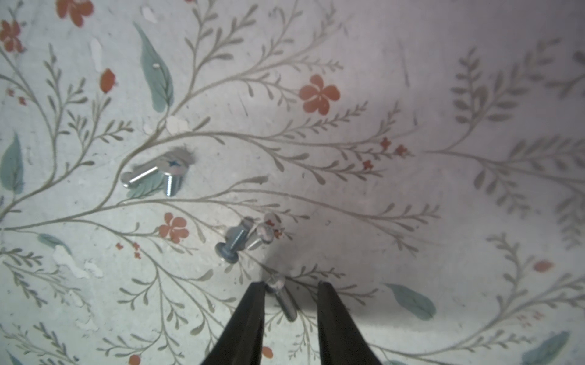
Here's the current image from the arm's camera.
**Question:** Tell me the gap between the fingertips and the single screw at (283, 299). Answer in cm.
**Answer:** 0.9

